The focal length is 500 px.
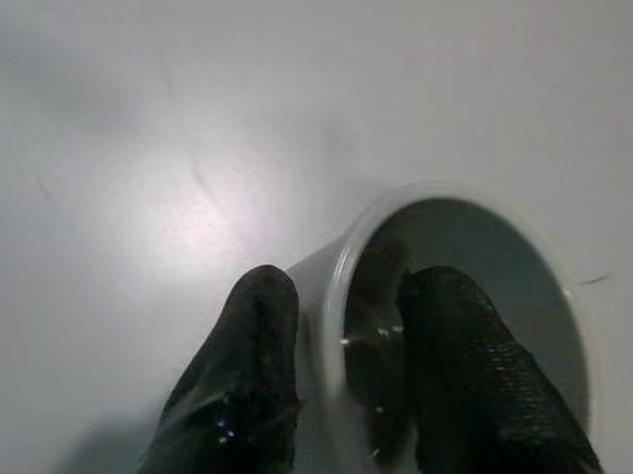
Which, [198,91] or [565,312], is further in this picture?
[198,91]

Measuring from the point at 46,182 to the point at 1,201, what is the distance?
1.4 centimetres

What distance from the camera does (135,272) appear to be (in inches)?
6.07

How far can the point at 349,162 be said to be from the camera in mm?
204

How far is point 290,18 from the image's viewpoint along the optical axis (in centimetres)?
21.5

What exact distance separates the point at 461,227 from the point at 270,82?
0.362ft

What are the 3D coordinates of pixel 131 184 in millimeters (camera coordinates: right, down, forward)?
(-61, -17, 163)

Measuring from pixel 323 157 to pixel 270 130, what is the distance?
0.02 metres

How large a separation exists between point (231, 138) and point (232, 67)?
0.103ft

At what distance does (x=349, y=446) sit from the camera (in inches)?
3.54

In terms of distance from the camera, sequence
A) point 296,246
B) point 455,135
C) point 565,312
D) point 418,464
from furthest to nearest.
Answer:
1. point 455,135
2. point 296,246
3. point 565,312
4. point 418,464

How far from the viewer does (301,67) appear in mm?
210

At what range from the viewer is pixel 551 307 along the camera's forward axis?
12.8cm

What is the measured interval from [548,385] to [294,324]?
4.0cm

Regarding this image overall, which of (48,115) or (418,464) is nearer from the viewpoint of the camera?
(418,464)

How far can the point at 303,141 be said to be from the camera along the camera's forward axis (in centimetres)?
19.8

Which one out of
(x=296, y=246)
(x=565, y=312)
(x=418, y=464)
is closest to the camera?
(x=418, y=464)

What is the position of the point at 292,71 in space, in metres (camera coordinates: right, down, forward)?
(-0.010, -0.068, 0.207)

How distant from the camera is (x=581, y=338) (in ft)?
0.41

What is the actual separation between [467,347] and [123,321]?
0.366 feet

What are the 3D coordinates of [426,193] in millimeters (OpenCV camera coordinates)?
(25, -10, 112)

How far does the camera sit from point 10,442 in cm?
12.7

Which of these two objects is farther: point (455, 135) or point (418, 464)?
point (455, 135)
